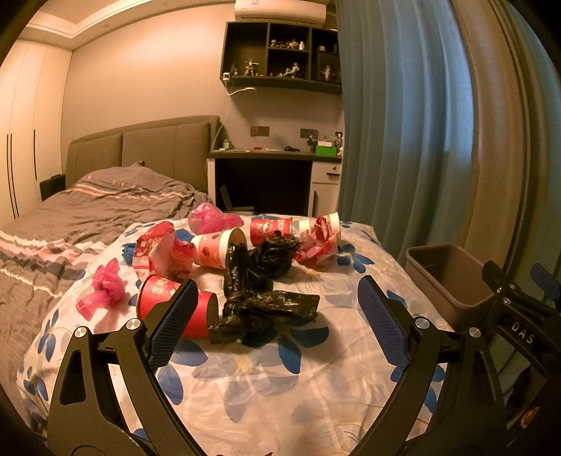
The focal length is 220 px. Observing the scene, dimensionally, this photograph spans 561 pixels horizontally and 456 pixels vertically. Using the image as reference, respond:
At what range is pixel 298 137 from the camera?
1.868 meters

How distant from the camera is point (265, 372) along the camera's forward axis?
0.598ft

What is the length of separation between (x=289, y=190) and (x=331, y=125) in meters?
0.821

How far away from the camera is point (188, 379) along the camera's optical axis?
0.531ft

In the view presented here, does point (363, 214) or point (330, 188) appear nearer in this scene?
point (363, 214)

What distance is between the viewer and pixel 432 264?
1.546 feet

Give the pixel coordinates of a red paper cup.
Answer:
[161,298]

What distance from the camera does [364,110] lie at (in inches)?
40.95

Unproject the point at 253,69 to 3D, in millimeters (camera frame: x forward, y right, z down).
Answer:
(1481, -210, -1318)

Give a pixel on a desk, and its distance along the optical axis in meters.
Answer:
[273, 153], 1.384 meters

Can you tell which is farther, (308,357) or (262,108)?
(262,108)

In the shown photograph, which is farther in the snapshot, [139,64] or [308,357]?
[139,64]

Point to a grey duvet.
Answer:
(70, 217)

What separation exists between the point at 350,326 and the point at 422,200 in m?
0.682

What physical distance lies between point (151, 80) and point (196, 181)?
1190 mm

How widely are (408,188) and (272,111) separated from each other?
4.725 ft

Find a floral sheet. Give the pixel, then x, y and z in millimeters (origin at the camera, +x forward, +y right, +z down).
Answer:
[280, 386], at (169, 2, 163)

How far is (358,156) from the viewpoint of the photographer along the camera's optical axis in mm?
1172

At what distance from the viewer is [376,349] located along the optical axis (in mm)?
211

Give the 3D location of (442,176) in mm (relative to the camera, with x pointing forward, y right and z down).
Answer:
(631, 632, -181)

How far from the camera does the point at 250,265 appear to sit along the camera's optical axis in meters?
0.293
